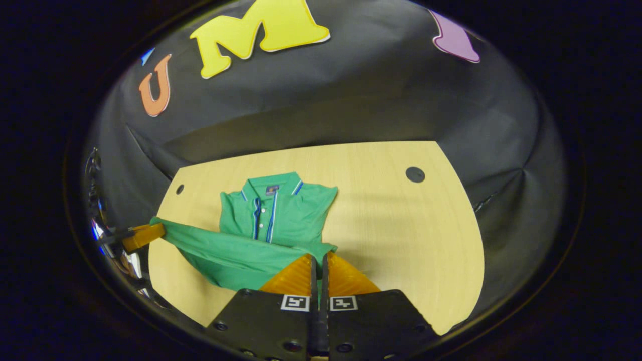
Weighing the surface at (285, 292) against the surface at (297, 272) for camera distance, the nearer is the surface at (285, 292).
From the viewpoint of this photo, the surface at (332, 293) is 8.0 cm away.
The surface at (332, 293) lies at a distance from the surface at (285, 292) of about 2.8 cm.
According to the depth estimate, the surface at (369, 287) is 8.4 cm from the camera.
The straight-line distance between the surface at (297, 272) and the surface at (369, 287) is 5.1 cm.
